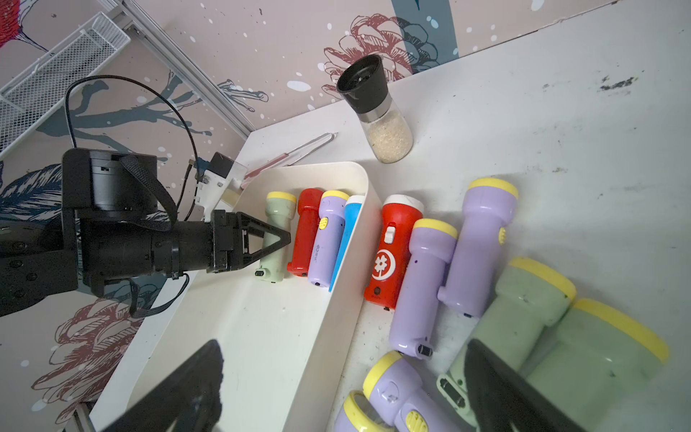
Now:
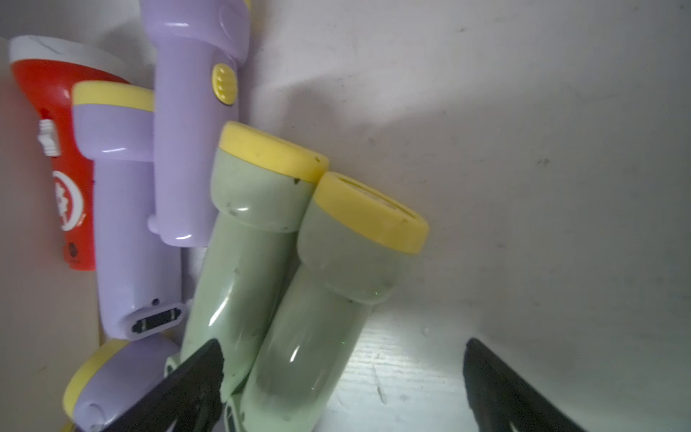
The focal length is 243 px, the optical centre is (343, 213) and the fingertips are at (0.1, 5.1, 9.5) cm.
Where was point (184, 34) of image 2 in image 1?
[491, 212]
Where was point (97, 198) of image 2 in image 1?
[410, 270]
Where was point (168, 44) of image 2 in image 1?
[479, 214]
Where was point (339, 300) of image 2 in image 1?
[602, 372]
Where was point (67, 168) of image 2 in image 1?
[392, 250]
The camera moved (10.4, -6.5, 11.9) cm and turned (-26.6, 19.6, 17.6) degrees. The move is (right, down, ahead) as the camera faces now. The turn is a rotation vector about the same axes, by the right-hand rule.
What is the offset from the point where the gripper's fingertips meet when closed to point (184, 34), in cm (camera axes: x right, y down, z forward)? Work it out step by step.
Match in image 1: (491, 212)
Lens distortion: small
Without the rotation = (491, 212) rotated by (26.6, -19.6, -17.6) degrees = (382, 64)
Disparity in x = 382 - 184 = 198 px
Pixels from centre = 382 - 343 = 39 px
Depth = (focal length * move right - pixels from centre * move ahead) / disparity = (243 * 10.4 - 39 * 11.9) / 198 = (2527.2 - 464.1) / 198 = 2063.1 / 198 = 10.4 cm
Right of the camera ~ -6.8 cm
Down from the camera ~ -7.2 cm
Offset = (right, down, depth) - fingertips = (-6.8, -7.2, 10.4) - (0.1, 5.1, 9.5) = (-6.9, -12.3, 0.9) cm
Is that point where the fingertips would close? no
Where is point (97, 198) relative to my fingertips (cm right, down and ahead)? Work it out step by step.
Match in image 1: (410, 270)
Lens distortion: small
Without the rotation = (410, 270) rotated by (26.6, -19.6, -17.6) degrees = (321, 146)
Disparity in x = 321 - 97 = 224 px
Pixels from centre = 321 - 343 = -22 px
Depth = (focal length * move right - pixels from centre * move ahead) / disparity = (243 * 10.4 - (-22) * 11.9) / 224 = (2527.2 - (-261.8)) / 224 = 2789 / 224 = 12.5 cm
Right of the camera = (x - centre x) * depth / focal length = (97 - 343) * 12.5 / 243 = -12.7 cm
Down from the camera = (y - centre y) * depth / focal length = (198 - 213) * 12.5 / 243 = -0.8 cm
Offset = (right, down, depth) - fingertips = (-12.7, -0.8, 12.5) - (0.1, 5.1, 9.5) = (-12.8, -5.9, 3.0) cm
Is that point where the fingertips would close? no
